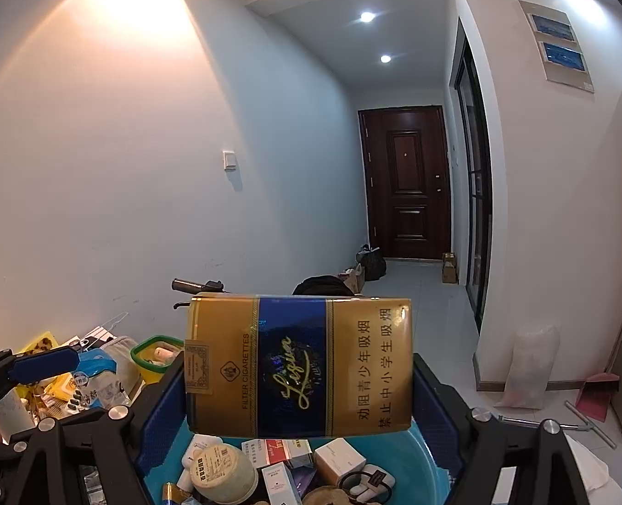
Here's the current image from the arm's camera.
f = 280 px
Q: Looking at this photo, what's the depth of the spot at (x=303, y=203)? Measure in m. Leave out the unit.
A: 2.04
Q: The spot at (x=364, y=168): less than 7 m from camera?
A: yes
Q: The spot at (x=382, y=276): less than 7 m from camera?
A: yes
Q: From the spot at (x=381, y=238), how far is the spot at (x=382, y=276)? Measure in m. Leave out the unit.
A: 0.81
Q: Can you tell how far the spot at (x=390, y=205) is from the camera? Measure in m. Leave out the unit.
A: 3.80
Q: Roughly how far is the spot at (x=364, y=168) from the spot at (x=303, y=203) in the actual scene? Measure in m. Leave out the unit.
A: 2.11
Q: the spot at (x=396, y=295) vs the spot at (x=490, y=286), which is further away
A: spot at (x=396, y=295)
